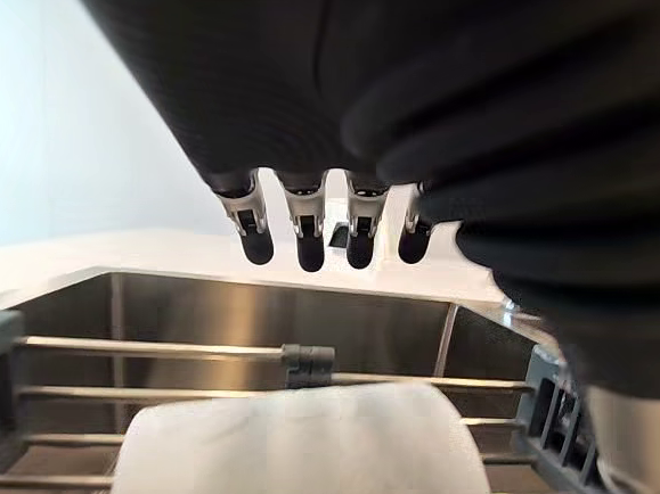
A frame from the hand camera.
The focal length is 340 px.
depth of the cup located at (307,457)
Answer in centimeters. 7.6 cm
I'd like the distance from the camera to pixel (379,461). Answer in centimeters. 7.6 cm
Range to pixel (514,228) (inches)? 2.5 in
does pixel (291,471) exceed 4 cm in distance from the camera Yep
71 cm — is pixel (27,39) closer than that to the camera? Nope
